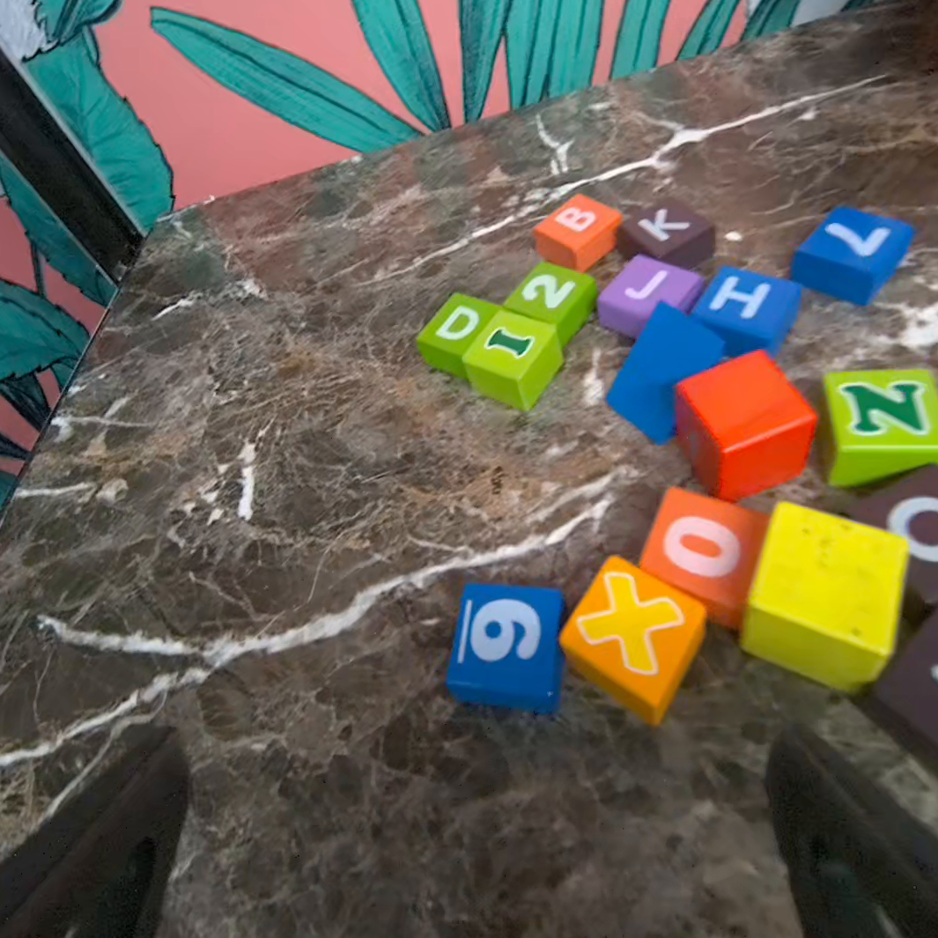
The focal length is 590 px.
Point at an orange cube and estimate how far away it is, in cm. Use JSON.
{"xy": [746, 417], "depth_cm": 17.2}
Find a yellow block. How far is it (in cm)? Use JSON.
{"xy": [822, 612], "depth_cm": 13.8}
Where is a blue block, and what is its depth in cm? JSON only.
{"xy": [852, 255], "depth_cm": 21.8}
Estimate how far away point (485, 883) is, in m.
0.148
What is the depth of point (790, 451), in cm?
17.5
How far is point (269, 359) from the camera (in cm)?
29.9
